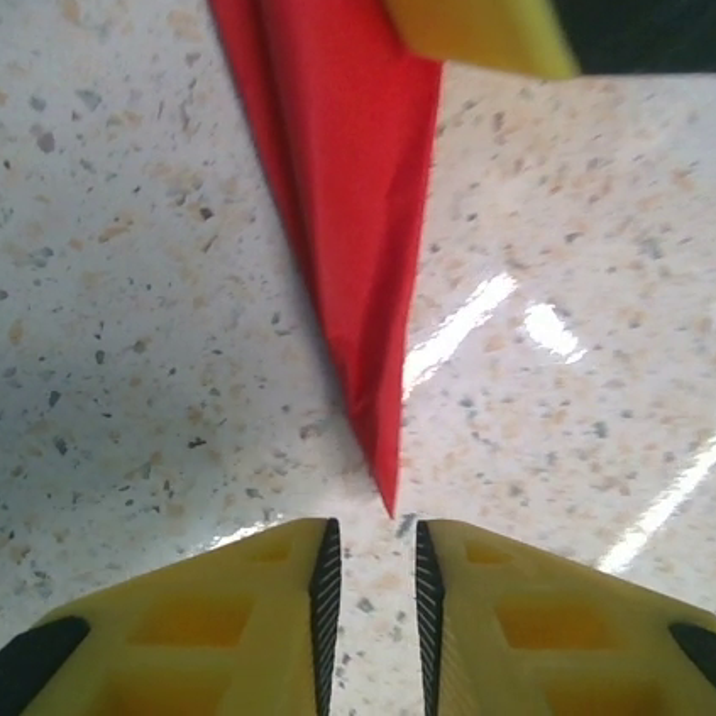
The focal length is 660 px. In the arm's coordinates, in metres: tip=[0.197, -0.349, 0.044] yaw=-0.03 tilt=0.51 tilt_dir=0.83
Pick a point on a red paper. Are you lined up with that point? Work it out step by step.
Red paper: at (341, 105)
Spot straight below the gripper: (317, 472)
Error right in the image ≈ 0.004 m
Error up in the image ≈ 0.068 m
Image right, in the arm's axes = (cos(yaw), sin(yaw)) = (cos(-0.03), sin(-0.03)) = (1.000, -0.030)
Image up, in the arm's axes = (-sin(yaw), cos(yaw)) = (0.030, 1.000)
Move = error right · image right + error up · image up = 0.004 · (1.000, -0.030) + 0.068 · (0.030, 1.000) = (0.006, 0.068) m
New position = tip + move = (0.197, -0.349) + (0.006, 0.068) = (0.203, -0.281) m
Distance to move = √(0.006² + 0.068²) = 0.068 m
Lined up (within 0.02 m)? 0.068 ≥ 0.02, so no
